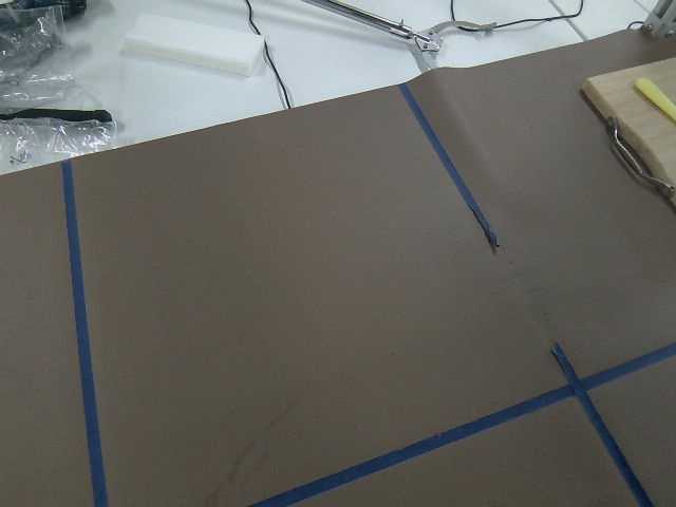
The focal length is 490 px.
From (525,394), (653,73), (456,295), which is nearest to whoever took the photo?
(525,394)

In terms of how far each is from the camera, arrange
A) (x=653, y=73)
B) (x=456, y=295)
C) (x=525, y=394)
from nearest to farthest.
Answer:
(x=525, y=394)
(x=456, y=295)
(x=653, y=73)

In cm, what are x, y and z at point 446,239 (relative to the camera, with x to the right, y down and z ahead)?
(11.0, -1.7, 50.3)

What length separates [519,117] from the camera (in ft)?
1.93

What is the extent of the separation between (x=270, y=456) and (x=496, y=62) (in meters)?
0.54

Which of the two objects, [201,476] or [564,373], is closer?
[201,476]

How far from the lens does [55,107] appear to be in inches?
27.02

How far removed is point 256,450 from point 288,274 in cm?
16.2

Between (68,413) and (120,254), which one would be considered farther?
(120,254)

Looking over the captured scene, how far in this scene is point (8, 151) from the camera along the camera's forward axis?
643 mm

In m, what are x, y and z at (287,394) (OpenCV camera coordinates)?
(-0.044, 0.119, 0.422)

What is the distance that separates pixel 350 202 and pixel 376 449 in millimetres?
247

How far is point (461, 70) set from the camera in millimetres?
622

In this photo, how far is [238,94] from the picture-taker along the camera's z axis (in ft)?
2.42

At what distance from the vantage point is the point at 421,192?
0.53m

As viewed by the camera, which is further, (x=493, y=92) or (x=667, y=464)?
(x=493, y=92)

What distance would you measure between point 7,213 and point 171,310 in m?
0.21

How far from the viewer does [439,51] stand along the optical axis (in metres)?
0.80

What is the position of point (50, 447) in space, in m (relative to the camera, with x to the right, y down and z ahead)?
(-0.234, 0.155, 0.396)

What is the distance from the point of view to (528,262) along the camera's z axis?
49.2 cm

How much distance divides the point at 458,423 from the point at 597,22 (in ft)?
2.53

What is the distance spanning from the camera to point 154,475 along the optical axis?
1.274 ft

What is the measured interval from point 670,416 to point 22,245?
2.035ft
